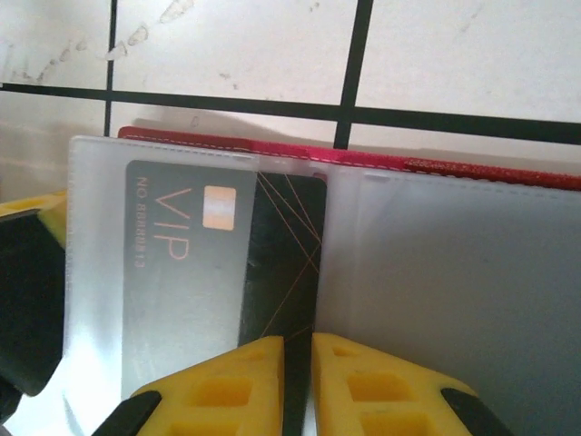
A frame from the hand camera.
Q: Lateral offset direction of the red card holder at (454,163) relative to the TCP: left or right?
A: Right, as far as I can tell.
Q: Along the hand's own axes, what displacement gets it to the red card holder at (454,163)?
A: Go 0.033 m right, 0.049 m up and 0.006 m forward.
